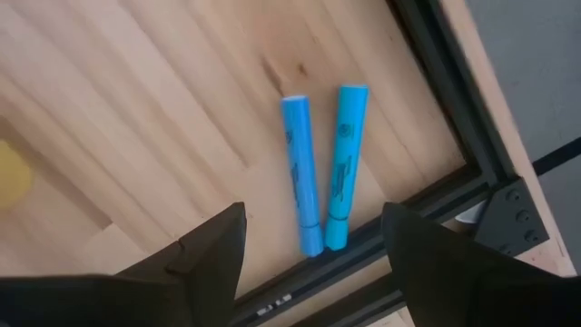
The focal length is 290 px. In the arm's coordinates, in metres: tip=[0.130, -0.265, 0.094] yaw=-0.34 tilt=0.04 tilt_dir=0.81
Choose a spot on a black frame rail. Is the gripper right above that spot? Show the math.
Black frame rail: pixel (436, 194)
Where the gripper would land: (301, 150)
Error right in the picture ≈ 0.099 m
Error up in the picture ≈ -0.035 m
Picture right, in the arm's axes = (cos(yaw), sin(yaw)) = (cos(-0.34), sin(-0.34)) = (0.943, -0.333)
Picture up, in the arm's axes = (-sin(yaw), cos(yaw)) = (0.333, 0.943)
Move = error right · picture right + error up · picture up = 0.099 · (0.943, -0.333) + (-0.035) · (0.333, 0.943) = (0.082, -0.066) m
New position = tip + move = (0.130, -0.265) + (0.082, -0.066) = (0.212, -0.331) m
Length of the move = √(0.082² + (-0.066)²) = 0.105 m
Lined up (within 0.02 m)? 0.105 ≥ 0.02, so no
